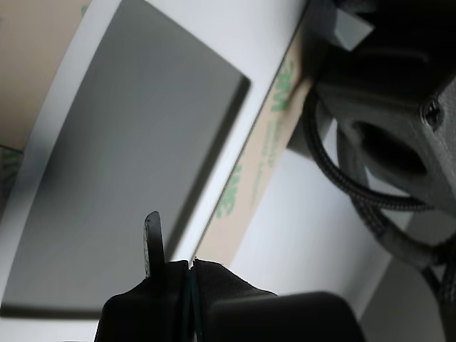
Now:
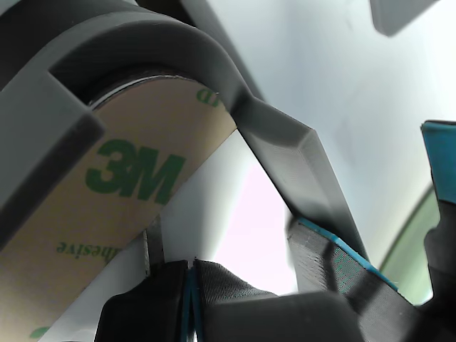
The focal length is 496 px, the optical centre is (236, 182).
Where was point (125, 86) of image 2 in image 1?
out of view
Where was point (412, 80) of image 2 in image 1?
out of view
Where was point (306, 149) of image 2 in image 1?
out of view
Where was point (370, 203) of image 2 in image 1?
out of view
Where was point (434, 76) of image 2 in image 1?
out of view
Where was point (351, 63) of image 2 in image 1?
out of view
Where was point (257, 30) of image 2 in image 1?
out of view
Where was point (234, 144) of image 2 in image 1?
out of view
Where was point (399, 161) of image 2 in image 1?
out of view
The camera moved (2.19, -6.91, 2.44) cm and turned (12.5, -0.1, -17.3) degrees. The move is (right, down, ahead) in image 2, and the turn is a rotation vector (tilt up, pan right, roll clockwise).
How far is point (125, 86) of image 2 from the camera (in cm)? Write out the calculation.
Match in image 1: out of view, so can't triangulate
Estimated depth ≈ 9.1 cm
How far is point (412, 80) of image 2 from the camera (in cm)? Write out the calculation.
Match in image 1: out of view, so can't triangulate
Estimated depth ≈ 37.3 cm
